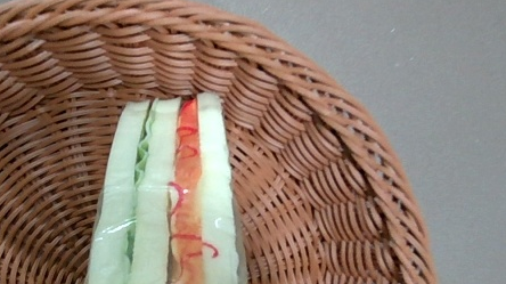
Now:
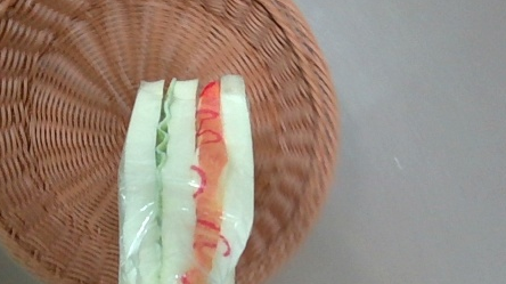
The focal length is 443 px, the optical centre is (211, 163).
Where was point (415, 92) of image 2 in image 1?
[505, 256]
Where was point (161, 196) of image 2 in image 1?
moved
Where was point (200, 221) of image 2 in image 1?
moved
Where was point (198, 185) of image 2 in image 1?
moved
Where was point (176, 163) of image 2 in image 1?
moved
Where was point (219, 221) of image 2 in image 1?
moved
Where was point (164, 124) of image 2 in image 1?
moved
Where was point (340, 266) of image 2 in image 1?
out of view
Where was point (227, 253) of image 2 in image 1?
moved
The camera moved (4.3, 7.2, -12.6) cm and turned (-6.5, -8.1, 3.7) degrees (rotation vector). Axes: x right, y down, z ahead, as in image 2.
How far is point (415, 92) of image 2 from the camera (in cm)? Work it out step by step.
Match in image 1: (505, 256)
Lens distortion: small
Without the rotation = (505, 256) rotated by (6.5, 8.1, -3.7) degrees = (604, 189)
Disparity in x = 604 - 415 = 189 px
Pixels from centre = 604 - 211 = 393 px
Depth = (focal length * move right - pixels from centre * move ahead) / disparity = (443 * 4.3 - 393 * (-12.6)) / 189 = (1904.9 - (-4951.8)) / 189 = 6856.7 / 189 = 36.3 cm
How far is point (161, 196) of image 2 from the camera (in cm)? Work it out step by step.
Match in image 1: it moved, so can't triangulate
Estimated depth: about 16.1 cm
